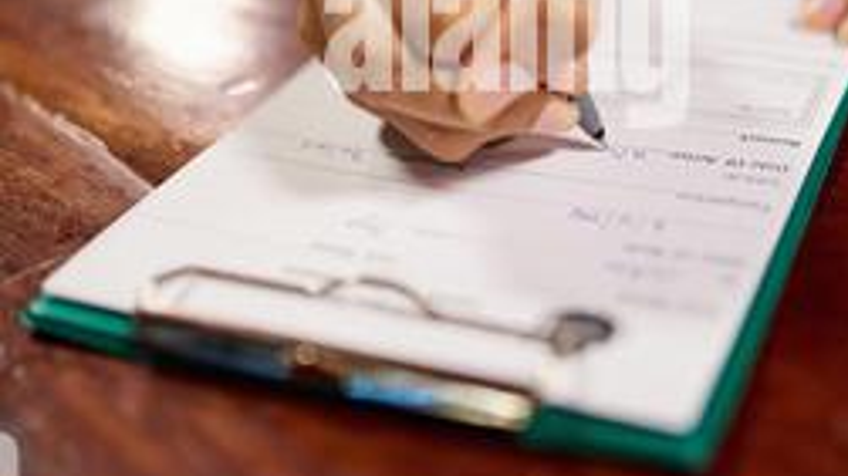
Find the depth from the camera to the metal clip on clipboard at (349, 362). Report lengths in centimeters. 61.3
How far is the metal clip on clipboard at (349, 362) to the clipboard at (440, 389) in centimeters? 2.9
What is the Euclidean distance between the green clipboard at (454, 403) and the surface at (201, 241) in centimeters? 11.6
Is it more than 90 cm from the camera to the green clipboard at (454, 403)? No.
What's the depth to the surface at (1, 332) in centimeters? 65.6
